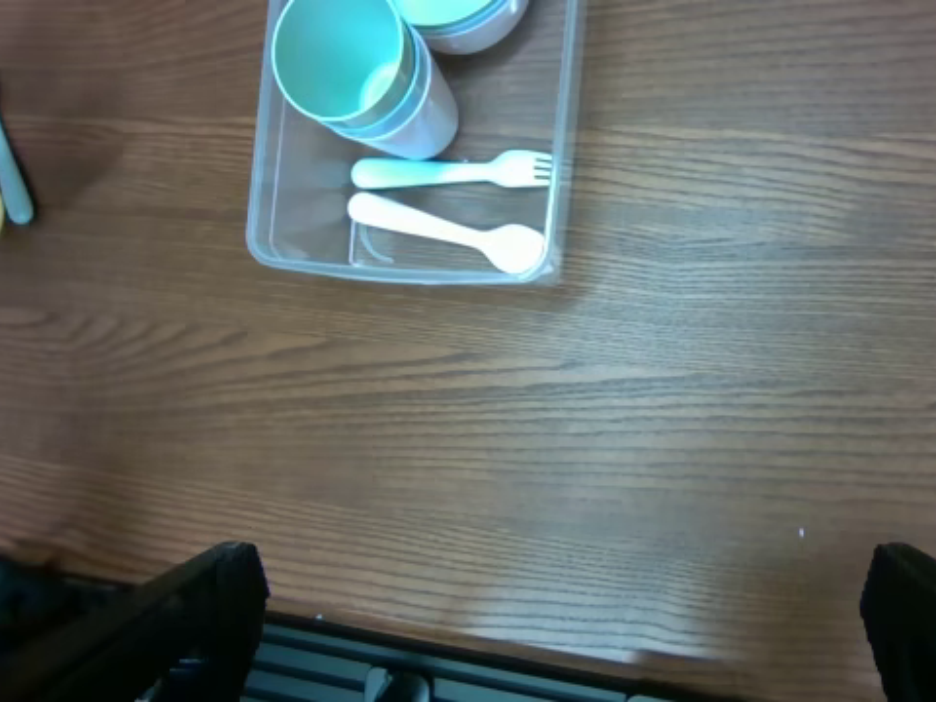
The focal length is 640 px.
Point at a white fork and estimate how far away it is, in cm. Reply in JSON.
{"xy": [517, 168], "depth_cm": 42.6}
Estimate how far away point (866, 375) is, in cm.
39.5
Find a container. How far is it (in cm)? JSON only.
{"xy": [513, 84], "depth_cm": 44.6}
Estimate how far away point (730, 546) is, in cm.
40.5
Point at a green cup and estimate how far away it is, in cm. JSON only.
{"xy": [340, 49], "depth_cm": 36.7}
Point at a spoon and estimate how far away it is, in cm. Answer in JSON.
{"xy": [509, 244], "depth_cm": 42.7}
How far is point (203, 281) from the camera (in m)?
0.49
